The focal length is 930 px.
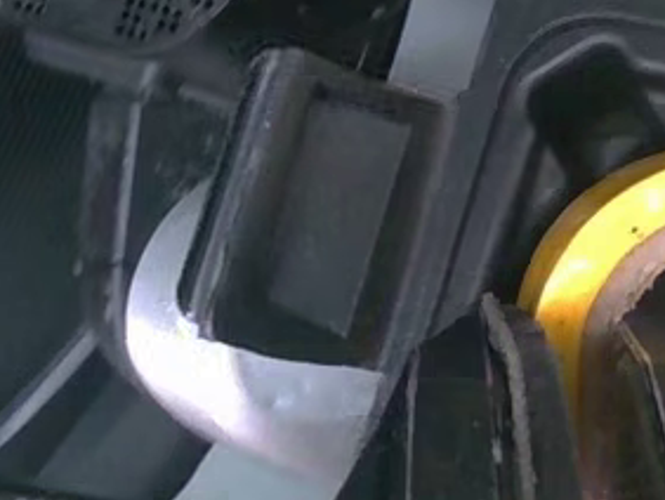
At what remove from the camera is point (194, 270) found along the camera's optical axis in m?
0.098

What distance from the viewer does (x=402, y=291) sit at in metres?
0.105

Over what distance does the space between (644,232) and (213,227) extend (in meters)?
0.043

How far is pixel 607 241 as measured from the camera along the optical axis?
0.088 m

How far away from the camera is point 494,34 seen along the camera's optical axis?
0.104 meters

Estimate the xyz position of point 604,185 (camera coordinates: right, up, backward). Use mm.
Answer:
(29, 7, -97)

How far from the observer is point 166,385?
0.937ft

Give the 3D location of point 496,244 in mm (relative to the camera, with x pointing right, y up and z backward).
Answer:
(18, 1, -103)

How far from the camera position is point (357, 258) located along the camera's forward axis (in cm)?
10.3

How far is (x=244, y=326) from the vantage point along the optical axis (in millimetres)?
99

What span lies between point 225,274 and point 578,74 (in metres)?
0.045

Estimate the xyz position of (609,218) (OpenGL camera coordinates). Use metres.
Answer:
(0.027, 0.003, -0.087)

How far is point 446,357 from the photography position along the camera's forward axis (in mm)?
83

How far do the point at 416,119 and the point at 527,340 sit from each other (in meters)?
0.031

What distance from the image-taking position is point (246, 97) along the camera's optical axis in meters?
0.097
